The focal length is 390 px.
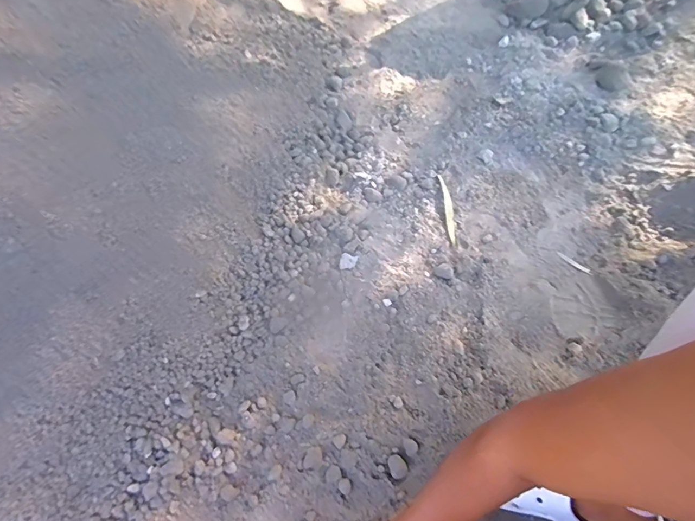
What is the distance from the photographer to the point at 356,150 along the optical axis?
85.2 centimetres

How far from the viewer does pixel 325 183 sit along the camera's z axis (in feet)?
2.620

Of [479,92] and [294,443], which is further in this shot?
[479,92]

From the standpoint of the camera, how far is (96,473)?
53.9 centimetres

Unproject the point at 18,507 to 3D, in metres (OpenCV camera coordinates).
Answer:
(-0.437, 0.329, 0.503)

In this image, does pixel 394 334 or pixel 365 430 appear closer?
pixel 365 430

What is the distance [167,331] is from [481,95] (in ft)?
2.777

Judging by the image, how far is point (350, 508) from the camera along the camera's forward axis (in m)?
0.548

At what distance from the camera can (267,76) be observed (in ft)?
2.718

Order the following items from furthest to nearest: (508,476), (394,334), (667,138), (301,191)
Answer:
(667,138) → (301,191) → (394,334) → (508,476)

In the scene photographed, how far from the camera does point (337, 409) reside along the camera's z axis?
608 millimetres

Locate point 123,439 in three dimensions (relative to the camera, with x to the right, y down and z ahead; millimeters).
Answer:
(-324, 260, 555)

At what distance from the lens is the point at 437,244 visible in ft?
2.487

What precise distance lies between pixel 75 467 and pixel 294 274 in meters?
0.424

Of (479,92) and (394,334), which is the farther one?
(479,92)

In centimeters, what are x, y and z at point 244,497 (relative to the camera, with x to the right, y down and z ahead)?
(-15.1, 34.8, 55.3)

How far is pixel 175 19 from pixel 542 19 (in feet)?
3.005

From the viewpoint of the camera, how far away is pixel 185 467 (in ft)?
1.852

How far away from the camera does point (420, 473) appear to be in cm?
56.3

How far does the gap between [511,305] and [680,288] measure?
278 mm

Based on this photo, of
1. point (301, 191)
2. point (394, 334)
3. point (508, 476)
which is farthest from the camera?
point (301, 191)

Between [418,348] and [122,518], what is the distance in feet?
1.642

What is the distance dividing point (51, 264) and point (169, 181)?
0.209 m
